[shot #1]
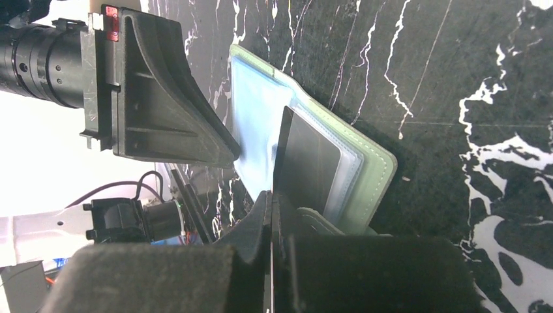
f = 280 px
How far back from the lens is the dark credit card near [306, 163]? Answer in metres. ~0.152 meters
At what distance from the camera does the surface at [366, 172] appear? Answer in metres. ~0.119 meters
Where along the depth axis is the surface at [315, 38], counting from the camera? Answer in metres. ~0.147 meters
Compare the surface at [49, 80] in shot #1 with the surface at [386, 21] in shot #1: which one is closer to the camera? the surface at [386, 21] in shot #1
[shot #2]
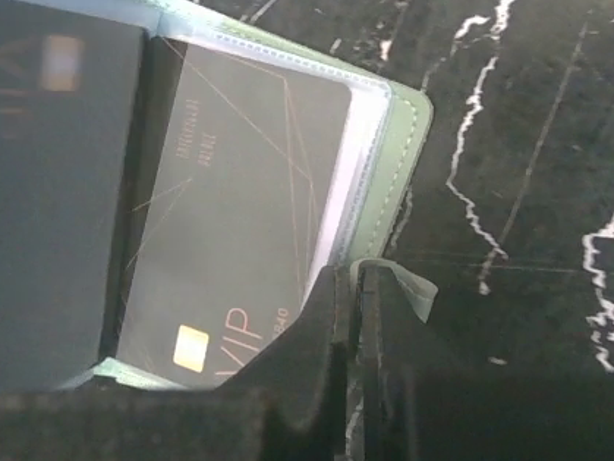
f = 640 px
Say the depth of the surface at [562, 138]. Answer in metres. ~0.128 meters
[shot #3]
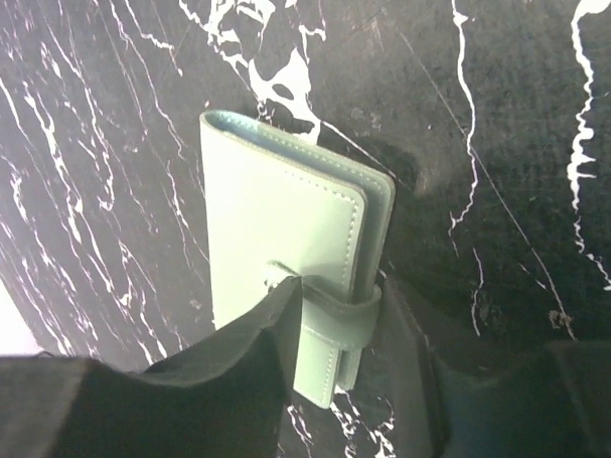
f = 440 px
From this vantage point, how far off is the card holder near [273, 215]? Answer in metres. ~0.152 meters
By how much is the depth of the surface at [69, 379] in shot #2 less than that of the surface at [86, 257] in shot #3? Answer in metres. 0.183 meters
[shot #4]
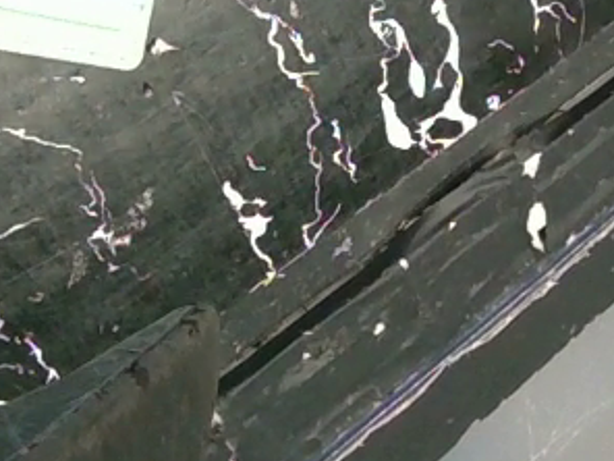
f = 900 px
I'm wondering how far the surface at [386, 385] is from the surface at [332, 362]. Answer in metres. ~0.036 meters
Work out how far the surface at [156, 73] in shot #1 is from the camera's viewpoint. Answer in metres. ~0.189 meters
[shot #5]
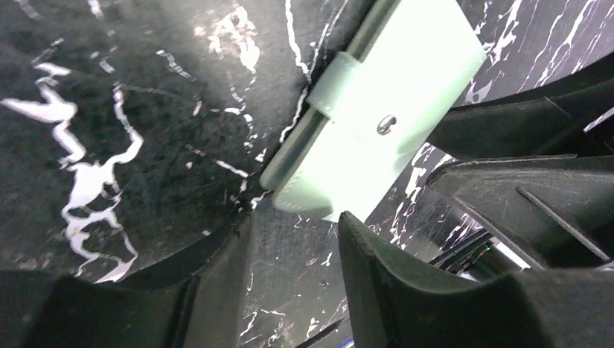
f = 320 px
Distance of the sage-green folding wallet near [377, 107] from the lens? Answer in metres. ~0.128 meters
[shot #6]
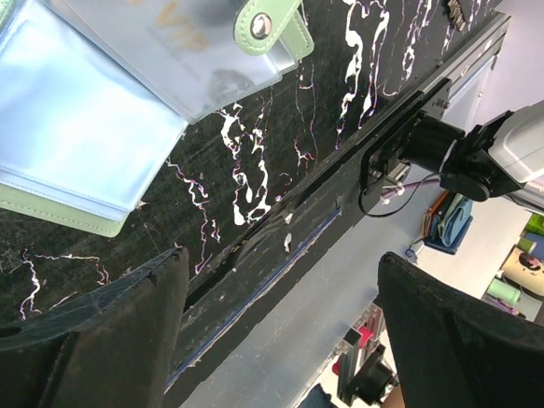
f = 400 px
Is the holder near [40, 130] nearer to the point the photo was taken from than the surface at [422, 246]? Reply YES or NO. YES
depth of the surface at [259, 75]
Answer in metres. ~0.198 meters
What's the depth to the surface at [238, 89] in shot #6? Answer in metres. ~0.204 meters
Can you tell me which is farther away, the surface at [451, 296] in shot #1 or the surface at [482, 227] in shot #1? the surface at [482, 227] in shot #1
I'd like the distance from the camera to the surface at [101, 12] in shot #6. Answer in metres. ~0.149 meters
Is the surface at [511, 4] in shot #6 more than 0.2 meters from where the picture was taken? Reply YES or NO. YES
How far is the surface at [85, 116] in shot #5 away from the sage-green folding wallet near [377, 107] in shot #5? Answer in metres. ~0.098 meters
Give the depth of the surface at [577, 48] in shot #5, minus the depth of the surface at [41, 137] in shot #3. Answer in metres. -0.043 meters
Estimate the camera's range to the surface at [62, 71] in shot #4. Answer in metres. ~0.260 meters
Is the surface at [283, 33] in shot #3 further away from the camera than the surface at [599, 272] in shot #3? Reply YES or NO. YES
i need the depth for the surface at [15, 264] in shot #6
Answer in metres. ~0.196 meters
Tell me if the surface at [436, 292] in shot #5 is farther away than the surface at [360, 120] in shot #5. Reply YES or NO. NO
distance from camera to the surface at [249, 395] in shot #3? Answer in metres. ~0.067 meters
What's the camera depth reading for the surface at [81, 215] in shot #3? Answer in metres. ~0.321 meters
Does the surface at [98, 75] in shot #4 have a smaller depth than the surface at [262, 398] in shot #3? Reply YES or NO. NO
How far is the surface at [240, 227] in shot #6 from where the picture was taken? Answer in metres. ~0.330 meters
